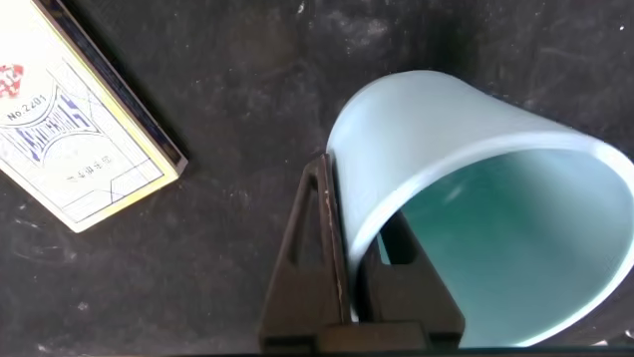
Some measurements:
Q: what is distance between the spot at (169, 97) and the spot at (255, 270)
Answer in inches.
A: about 4.4 inches
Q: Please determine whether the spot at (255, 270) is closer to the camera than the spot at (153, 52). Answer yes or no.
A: no
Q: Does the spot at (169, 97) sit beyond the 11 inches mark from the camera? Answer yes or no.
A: no
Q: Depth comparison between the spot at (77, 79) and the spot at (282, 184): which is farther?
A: the spot at (282, 184)
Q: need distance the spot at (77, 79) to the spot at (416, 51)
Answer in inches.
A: about 5.6 inches
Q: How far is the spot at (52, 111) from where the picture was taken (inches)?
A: about 5.0 inches
